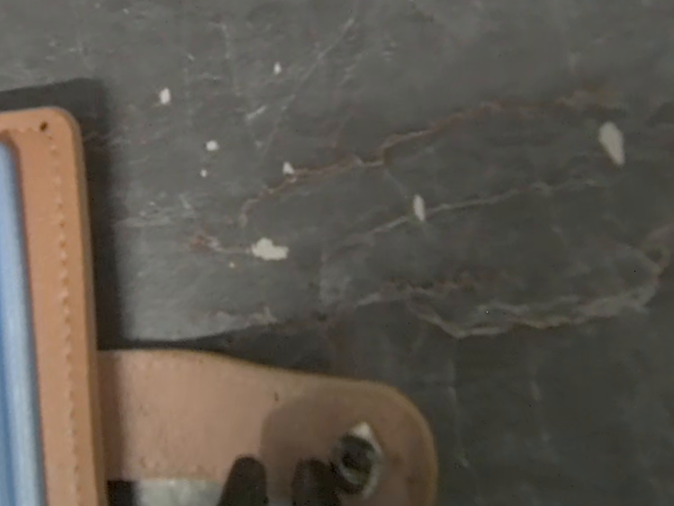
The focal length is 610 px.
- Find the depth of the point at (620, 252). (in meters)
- 0.104 meters
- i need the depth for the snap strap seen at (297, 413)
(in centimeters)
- 11.0 centimeters
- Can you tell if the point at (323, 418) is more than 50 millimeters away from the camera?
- yes
